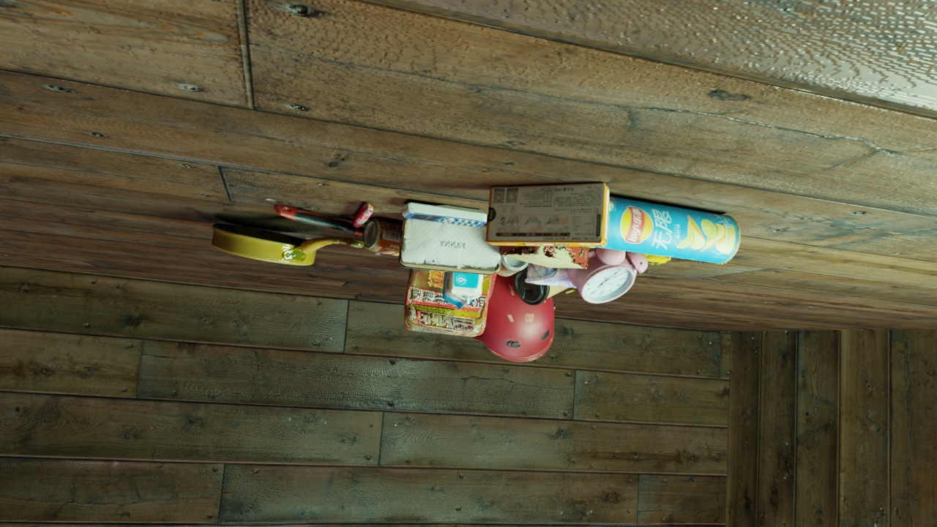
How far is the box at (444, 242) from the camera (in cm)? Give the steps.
Edge pixels: (400, 243), (500, 253)
Real span across the line of sight ≈ 16.5 cm
Span in the image = √((500 − 400)² + (253 − 243)²) = 100 px
Focal length ≈ 670 px
Depth = focal length × real span ÷ span in the image = 670 × 16.5 ÷ 100 = 110.5 cm
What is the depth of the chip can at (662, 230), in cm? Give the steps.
Edge pixels: (607, 221), (739, 243)
Real span across the line of sight ≈ 17.8 cm
Span in the image = √((739 − 607)² + (243 − 221)²) = 134 px
Depth = focal length × real span ÷ span in the image = 670 × 17.8 ÷ 134 = 89.0 cm
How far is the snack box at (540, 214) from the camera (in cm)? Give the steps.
Edge pixels: (487, 214), (608, 216)
Real span across the line of sight ≈ 15.2 cm
Span in the image = √((608 − 487)² + (216 − 214)²) = 121 px
Depth = focal length × real span ÷ span in the image = 670 × 15.2 ÷ 121 = 84.2 cm
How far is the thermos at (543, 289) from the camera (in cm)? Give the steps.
Edge pixels: (513, 283), (569, 283)
Real span across the line of sight ≈ 11.9 cm
Span in the image = 569 − 513 = 56 px
Depth = focal length × real span ÷ span in the image = 670 × 11.9 ÷ 56 = 142.4 cm
